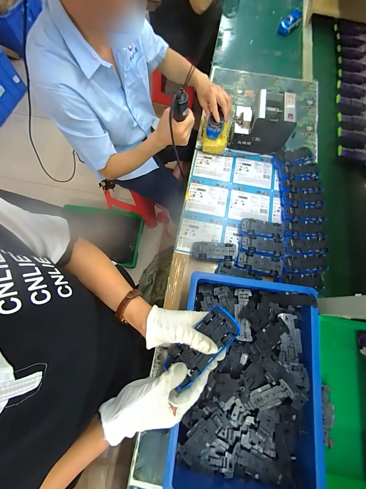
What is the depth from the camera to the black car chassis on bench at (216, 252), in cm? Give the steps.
Opposite edges: (190, 250), (236, 253)
True span parallel to the image plane ~ 13.9 cm
Apparent span = sqrt((236 - 190)**2 + (253 - 250)**2) = 46 px
Focal length ~ 210 px
Distance = focal length * true span / apparent span = 210 * 13.9 / 46 = 63.5 cm
